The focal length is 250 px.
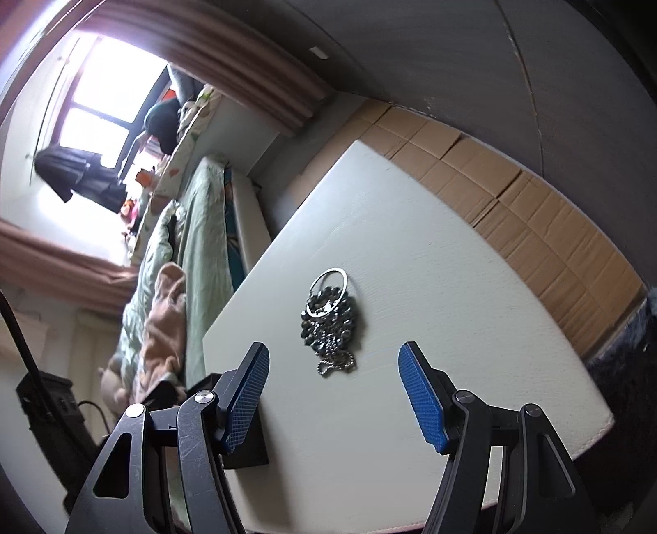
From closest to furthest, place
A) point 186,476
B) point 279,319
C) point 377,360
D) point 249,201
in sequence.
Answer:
point 186,476, point 377,360, point 279,319, point 249,201

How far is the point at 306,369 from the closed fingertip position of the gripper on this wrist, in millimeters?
120

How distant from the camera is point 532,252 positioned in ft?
1.464

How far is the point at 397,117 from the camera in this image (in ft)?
2.844

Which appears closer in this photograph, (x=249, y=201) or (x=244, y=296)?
(x=244, y=296)

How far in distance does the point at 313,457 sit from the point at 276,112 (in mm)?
1570

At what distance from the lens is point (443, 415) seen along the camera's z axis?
0.225 feet

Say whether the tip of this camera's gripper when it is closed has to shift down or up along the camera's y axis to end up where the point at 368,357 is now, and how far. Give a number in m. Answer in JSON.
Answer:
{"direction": "down", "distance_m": 0.022}

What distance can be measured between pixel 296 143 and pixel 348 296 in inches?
58.85

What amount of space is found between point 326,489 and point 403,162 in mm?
903

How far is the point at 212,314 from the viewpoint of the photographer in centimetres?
53.0

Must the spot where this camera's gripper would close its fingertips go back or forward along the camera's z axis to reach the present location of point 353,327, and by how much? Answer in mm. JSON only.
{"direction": "forward", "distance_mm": 82}

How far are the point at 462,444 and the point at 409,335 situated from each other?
0.121 metres

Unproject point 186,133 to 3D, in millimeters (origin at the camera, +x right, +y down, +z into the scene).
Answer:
(-920, -941, 1197)

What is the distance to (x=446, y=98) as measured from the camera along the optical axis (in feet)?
1.759

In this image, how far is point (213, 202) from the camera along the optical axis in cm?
91.9

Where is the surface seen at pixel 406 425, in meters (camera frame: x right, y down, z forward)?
(0.052, 0.100, 0.152)

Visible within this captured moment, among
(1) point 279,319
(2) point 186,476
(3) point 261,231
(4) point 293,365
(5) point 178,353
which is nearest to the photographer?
(2) point 186,476

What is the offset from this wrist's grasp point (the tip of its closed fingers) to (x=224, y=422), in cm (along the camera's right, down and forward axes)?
(-3.6, 0.9, -6.1)

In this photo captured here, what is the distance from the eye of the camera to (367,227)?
227 mm

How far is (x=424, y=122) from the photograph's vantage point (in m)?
0.763

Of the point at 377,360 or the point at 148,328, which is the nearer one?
the point at 377,360

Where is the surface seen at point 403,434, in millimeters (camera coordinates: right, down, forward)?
(50, 107, 151)

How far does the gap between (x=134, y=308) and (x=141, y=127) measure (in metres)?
1.890

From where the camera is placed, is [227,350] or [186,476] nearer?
[186,476]

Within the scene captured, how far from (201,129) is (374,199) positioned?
5.160 ft

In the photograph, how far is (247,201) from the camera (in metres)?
1.174
